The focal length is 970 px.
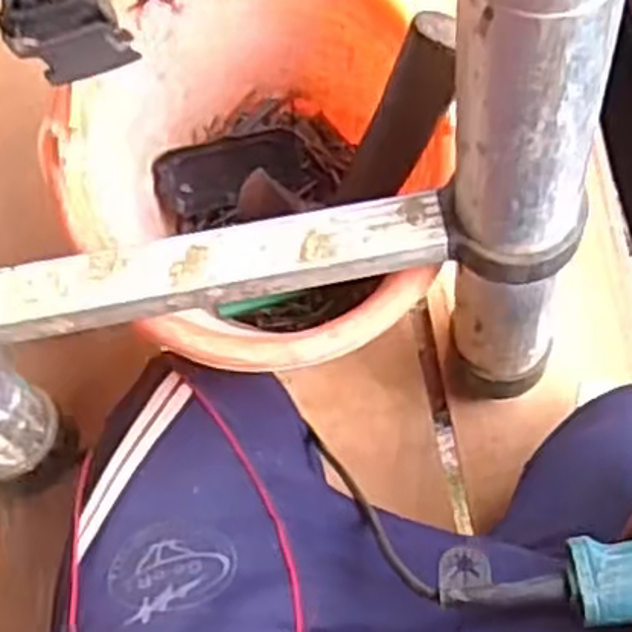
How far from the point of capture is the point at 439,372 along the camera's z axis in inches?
32.97

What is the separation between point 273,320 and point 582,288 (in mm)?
265

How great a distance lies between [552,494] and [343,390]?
22.4 cm

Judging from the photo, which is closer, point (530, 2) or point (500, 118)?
point (530, 2)

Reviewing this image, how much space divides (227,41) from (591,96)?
1.268 feet

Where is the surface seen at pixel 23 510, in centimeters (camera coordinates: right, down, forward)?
(-23.2, 15.8, 80.3)

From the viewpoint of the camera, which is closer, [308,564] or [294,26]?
[308,564]

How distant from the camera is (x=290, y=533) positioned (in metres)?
0.613

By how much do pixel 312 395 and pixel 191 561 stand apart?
0.847 ft

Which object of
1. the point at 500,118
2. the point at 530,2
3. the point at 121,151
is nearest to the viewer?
the point at 530,2

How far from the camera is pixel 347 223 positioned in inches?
23.90

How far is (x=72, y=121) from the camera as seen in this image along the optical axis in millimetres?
679

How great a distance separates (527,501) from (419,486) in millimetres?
154

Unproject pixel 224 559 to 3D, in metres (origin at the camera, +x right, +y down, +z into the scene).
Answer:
(-0.055, 0.148, 0.591)

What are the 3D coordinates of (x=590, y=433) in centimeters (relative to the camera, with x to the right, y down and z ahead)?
(20.6, 8.8, 71.1)

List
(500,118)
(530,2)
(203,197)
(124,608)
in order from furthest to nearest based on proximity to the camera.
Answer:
(203,197) > (124,608) > (500,118) > (530,2)

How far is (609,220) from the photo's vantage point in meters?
0.831

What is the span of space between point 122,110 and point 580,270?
1.274 ft

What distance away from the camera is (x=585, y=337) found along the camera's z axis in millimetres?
821

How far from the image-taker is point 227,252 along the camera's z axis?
605 millimetres

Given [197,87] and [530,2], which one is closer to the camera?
[530,2]

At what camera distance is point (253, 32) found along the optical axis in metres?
0.777

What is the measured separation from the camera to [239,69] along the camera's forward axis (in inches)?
31.84
